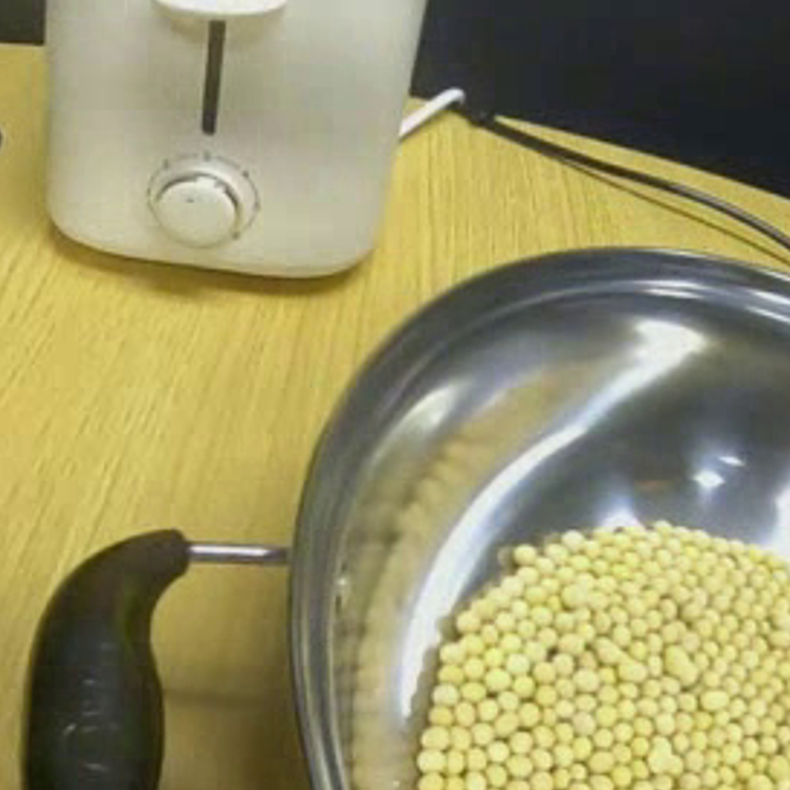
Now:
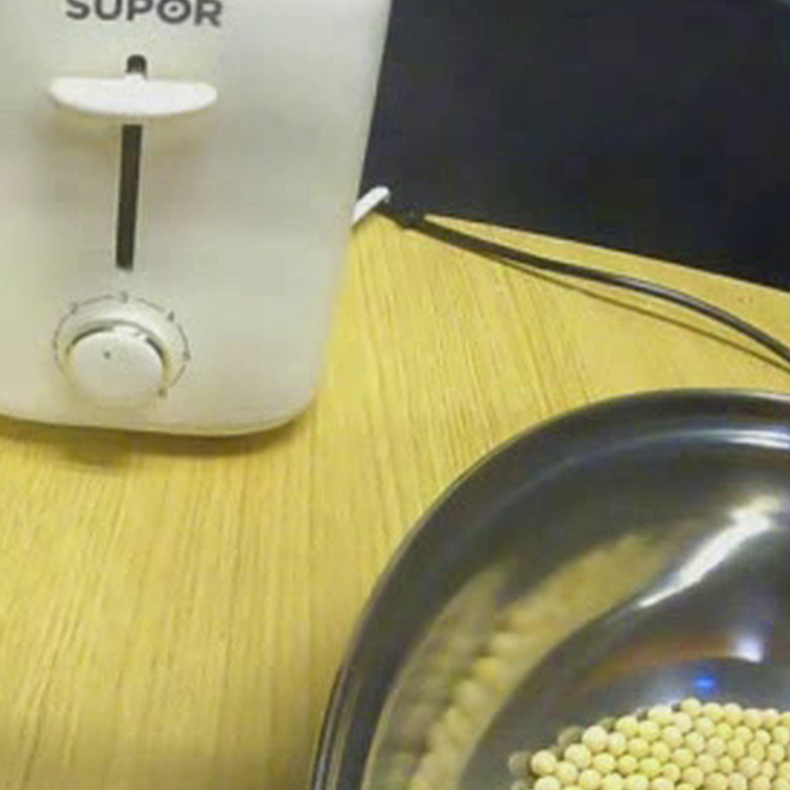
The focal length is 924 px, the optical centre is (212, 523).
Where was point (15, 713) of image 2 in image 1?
[91, 478]
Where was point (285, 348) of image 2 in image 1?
[343, 208]
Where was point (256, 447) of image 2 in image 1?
[314, 289]
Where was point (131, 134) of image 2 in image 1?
[216, 28]
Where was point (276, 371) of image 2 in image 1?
[335, 227]
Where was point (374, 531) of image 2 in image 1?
hidden
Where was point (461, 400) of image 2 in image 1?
hidden
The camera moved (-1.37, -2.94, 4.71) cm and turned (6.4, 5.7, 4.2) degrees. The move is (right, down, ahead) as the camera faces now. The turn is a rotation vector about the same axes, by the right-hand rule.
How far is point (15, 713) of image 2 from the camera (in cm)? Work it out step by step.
In image 1: (91, 478)
Lens distortion: too large to triangulate
Depth ≈ 19.1 cm
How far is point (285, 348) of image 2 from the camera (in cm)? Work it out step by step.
In image 1: (343, 208)
Lens distortion: too large to triangulate
Depth ≈ 24.0 cm
